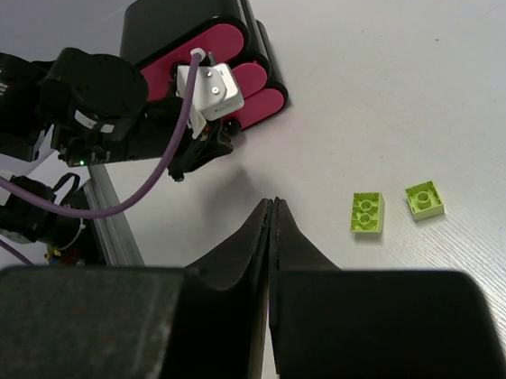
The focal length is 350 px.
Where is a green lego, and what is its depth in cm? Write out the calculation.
Position in the image: (424, 198)
Edge pixels: (419, 184), (430, 217)
Size in the image = √((430 - 419)² + (217 - 184)²) = 35 px
Real size ≈ 3.6 cm
Depth = focal length × real size / size in the image = 350 × 3.6 / 35 = 36.0 cm
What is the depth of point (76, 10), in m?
0.693
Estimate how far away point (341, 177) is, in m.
0.452
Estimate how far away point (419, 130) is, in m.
0.439
